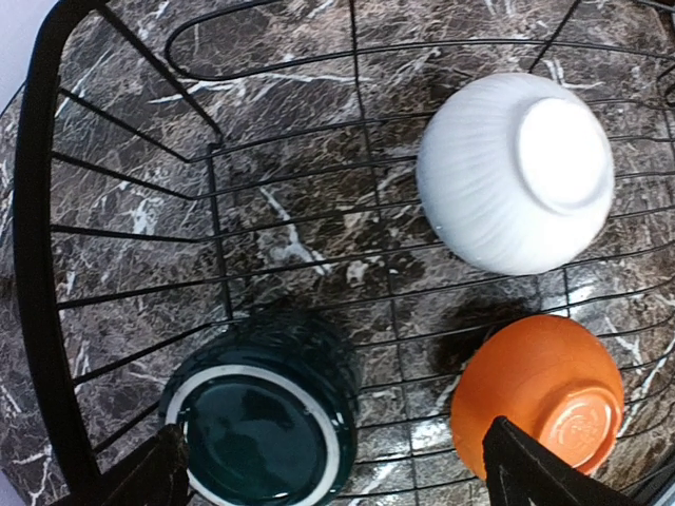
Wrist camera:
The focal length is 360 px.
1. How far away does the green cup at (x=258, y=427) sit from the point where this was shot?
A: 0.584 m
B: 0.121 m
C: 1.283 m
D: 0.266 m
B
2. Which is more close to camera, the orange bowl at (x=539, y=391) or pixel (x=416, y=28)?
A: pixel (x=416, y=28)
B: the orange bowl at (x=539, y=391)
B
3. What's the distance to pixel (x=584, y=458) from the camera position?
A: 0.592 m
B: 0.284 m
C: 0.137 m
C
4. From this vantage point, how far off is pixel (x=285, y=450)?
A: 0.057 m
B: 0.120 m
B
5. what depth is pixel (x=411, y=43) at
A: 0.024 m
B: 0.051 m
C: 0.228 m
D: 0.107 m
C
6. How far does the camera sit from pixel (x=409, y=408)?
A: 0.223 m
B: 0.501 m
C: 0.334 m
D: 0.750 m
A
